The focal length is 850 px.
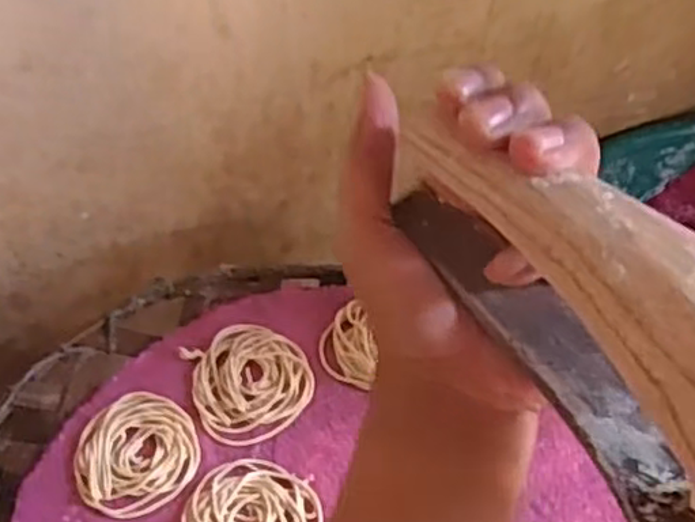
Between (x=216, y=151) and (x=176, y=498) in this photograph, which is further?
(x=216, y=151)

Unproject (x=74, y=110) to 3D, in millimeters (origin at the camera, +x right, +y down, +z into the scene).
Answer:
(-167, -91, 513)

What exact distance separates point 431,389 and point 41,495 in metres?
0.251

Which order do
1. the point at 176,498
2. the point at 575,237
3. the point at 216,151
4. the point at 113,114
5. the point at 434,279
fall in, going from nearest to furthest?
the point at 575,237
the point at 434,279
the point at 176,498
the point at 113,114
the point at 216,151

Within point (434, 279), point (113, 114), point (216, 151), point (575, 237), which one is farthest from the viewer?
point (216, 151)

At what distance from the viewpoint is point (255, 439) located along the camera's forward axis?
0.469 metres

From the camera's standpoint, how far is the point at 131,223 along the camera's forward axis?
1.941 feet

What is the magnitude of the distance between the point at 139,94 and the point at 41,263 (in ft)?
0.460

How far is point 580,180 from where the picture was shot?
9.88 inches

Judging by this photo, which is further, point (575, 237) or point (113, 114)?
point (113, 114)

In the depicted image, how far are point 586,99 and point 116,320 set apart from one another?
0.441 m

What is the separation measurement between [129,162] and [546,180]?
36.6 centimetres

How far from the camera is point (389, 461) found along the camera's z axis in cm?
29.1

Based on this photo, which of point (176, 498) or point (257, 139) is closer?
point (176, 498)

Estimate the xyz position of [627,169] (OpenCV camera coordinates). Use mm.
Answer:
(252, -81, 818)

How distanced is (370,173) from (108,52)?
0.829 ft

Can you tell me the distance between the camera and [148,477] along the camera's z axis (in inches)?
17.38

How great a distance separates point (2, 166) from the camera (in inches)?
20.16

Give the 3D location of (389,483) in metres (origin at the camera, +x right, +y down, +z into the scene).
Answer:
(0.014, 0.077, 0.288)

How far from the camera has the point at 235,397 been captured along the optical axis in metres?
0.483

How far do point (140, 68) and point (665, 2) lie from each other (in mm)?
434

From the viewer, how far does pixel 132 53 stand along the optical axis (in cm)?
51.1

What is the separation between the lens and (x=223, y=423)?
0.473m
